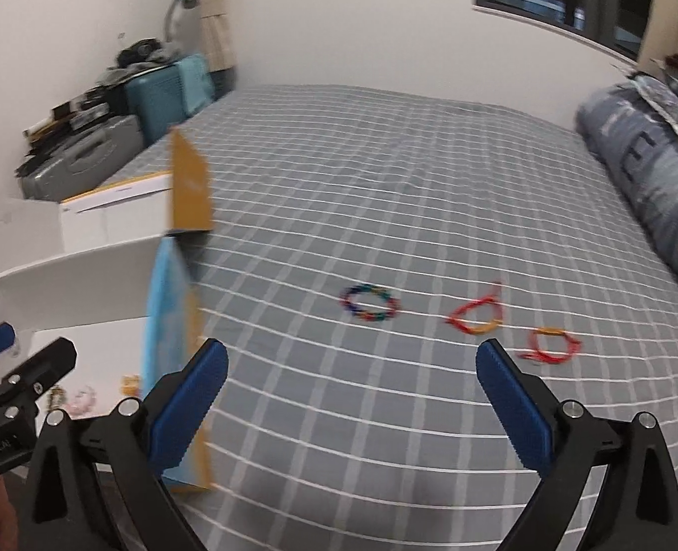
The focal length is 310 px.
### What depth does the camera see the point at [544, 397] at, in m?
0.069 m.

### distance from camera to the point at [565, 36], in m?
0.599 m.

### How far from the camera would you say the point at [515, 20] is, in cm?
64.3 cm.

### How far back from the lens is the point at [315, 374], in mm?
304 mm.

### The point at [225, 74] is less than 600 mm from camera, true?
Nope.

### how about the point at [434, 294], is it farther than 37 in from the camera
Nope.

